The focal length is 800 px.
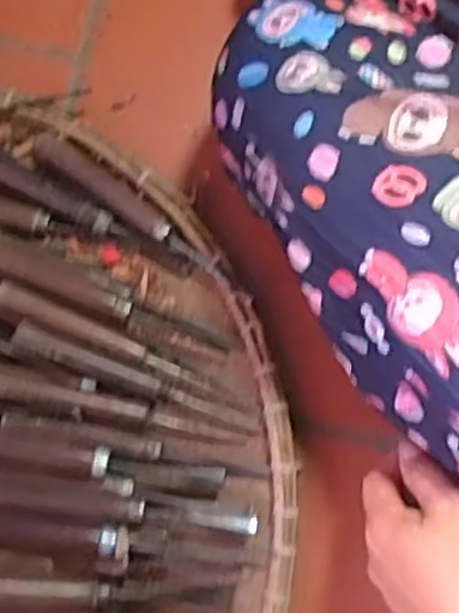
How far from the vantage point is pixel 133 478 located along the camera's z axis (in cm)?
50.2

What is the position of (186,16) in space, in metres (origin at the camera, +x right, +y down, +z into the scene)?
(-0.032, -0.215, 0.570)

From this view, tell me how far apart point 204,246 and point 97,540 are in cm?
19.0

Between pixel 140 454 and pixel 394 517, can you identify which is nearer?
pixel 394 517

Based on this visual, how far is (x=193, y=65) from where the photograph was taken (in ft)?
1.84

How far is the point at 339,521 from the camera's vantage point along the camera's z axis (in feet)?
1.69

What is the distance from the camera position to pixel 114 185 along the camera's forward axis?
1.738 ft

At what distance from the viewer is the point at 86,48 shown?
0.56 metres

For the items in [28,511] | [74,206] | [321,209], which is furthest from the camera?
[74,206]

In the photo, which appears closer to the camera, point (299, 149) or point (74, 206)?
point (299, 149)

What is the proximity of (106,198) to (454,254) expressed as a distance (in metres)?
0.26

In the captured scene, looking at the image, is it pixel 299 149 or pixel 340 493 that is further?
pixel 340 493

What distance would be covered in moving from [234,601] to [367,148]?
0.938 ft

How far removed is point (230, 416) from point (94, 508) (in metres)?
0.10

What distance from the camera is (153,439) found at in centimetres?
51.2

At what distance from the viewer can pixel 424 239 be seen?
0.36m

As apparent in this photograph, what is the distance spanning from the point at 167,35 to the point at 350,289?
0.28 meters

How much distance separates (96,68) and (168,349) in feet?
0.68

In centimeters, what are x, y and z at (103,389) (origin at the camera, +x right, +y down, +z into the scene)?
(-8.0, 5.2, 51.2)

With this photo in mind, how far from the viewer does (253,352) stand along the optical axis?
512 millimetres

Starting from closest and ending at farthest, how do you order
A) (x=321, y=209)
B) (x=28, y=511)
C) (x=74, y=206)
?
(x=321, y=209), (x=28, y=511), (x=74, y=206)

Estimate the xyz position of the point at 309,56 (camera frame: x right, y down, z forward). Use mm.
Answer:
(41, -128, 399)

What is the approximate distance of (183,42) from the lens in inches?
22.26
